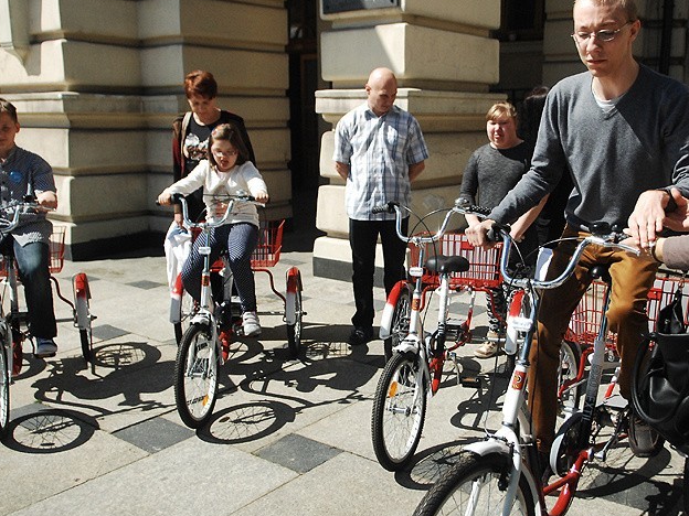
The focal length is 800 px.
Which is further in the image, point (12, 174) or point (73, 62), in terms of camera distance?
point (73, 62)

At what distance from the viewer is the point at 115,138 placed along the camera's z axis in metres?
9.73

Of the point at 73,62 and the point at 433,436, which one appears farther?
the point at 73,62

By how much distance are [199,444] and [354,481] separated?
934 mm

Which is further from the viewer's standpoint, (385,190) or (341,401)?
(385,190)

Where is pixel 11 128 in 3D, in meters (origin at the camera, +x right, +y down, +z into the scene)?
(-2.06, -0.80, 5.02)

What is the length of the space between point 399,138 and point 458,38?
2.76m

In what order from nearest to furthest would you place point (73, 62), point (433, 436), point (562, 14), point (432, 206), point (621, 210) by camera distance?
point (621, 210) → point (433, 436) → point (432, 206) → point (73, 62) → point (562, 14)

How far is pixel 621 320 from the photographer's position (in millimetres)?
3209

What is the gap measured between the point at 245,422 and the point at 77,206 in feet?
18.8

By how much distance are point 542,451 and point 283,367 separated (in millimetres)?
2472

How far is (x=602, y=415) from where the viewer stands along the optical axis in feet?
11.1

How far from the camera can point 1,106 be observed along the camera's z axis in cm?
493

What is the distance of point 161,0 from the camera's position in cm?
966

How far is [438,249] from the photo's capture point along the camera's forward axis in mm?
4669

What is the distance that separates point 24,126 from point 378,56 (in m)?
4.71

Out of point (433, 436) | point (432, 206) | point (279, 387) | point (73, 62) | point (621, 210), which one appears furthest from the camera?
point (73, 62)

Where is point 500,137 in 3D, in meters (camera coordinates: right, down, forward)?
(1.03, -0.80, 5.30)

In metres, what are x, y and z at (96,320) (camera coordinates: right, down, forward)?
(-2.04, 0.52, 6.64)

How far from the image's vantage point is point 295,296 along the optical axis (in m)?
5.63

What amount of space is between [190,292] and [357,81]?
11.5 feet

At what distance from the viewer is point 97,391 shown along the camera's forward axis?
5.01 m

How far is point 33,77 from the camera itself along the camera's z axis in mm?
9526
